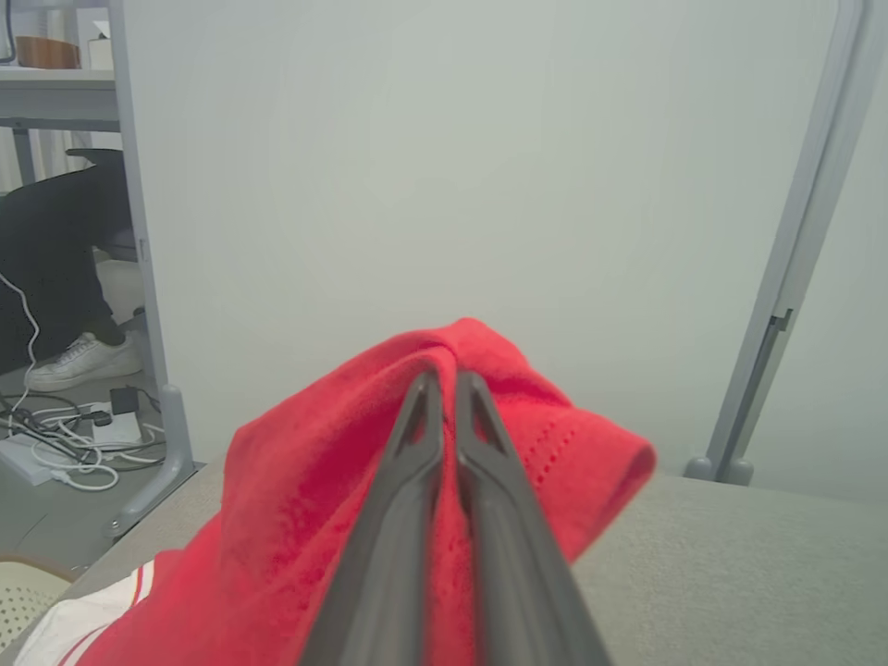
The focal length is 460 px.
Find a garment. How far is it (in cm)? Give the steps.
Pixel: (61, 214)
Edge pixels: (55, 177), (76, 335)
Apparent size = √((76 − 55)² + (335 − 177)²) = 159 px
True size ≈ 46.5 cm
Distance = focal length × true size ÷ apparent size = 460 × 46.5 ÷ 159 = 134.5 cm
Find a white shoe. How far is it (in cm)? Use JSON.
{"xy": [93, 359], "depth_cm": 137.6}
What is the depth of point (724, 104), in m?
0.582
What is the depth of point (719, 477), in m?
0.775
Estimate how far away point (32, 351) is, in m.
1.280
